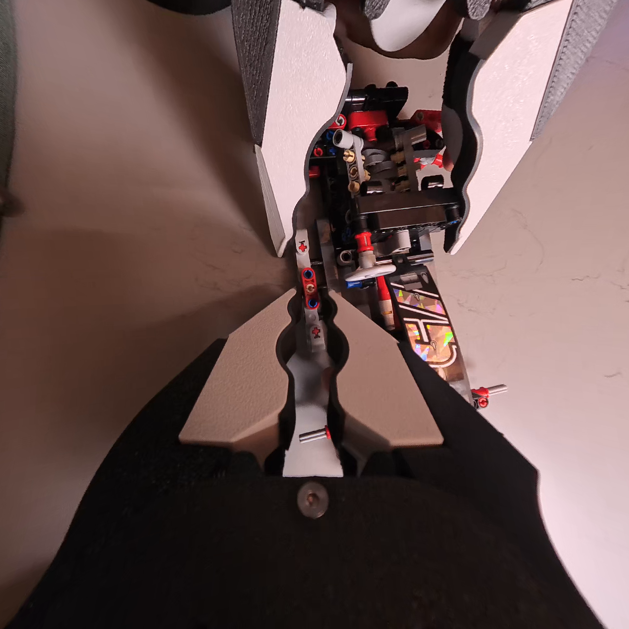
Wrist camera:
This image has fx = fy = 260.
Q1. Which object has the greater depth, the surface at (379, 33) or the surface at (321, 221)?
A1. surface at (321, 221)

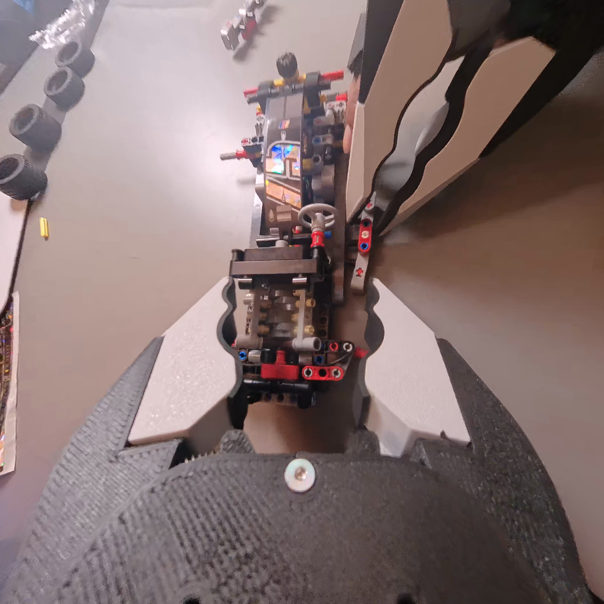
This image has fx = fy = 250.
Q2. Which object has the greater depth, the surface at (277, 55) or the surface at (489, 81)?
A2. surface at (277, 55)

